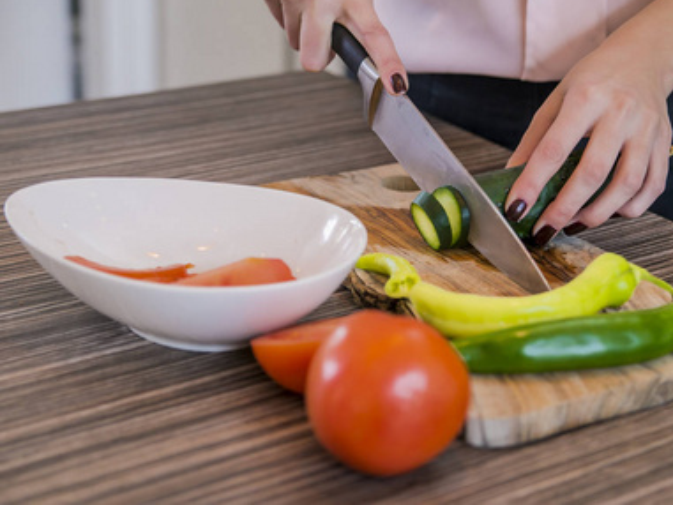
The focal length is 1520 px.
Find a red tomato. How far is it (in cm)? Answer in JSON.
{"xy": [385, 392], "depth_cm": 74.2}
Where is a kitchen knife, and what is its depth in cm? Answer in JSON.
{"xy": [435, 165], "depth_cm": 103.3}
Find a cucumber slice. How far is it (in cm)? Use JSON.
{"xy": [454, 212], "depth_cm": 99.0}
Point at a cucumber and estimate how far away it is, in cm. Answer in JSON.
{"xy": [497, 195], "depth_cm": 99.7}
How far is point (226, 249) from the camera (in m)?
0.93
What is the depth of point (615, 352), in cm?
84.0
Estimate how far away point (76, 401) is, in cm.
82.8
